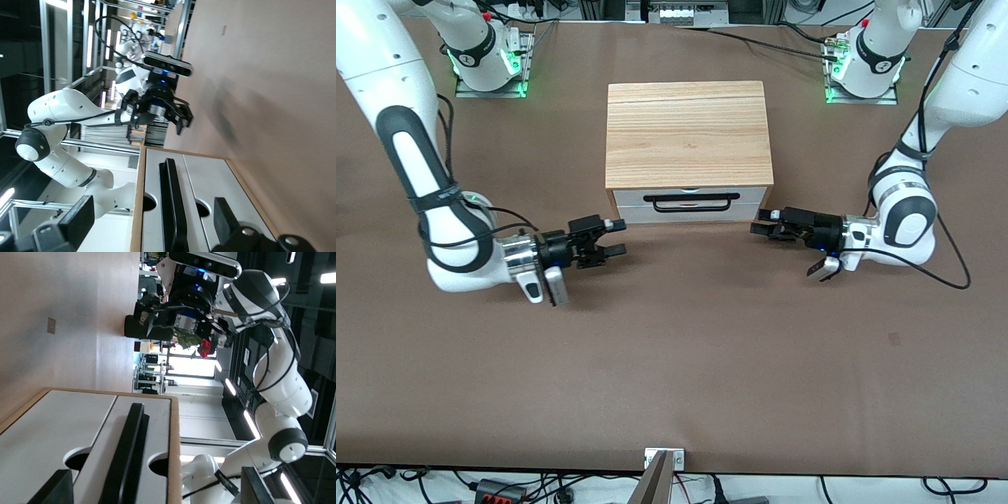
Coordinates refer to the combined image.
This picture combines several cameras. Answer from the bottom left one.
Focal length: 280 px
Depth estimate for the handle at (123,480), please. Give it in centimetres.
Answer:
22 cm
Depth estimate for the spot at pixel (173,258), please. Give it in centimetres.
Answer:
45 cm
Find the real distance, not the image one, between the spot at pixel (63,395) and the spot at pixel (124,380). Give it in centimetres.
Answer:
88 cm
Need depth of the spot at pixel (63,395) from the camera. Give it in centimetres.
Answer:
41 cm
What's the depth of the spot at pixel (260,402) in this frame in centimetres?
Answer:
83 cm
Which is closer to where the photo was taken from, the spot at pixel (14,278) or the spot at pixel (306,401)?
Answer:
the spot at pixel (14,278)
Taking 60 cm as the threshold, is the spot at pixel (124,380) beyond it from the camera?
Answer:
yes
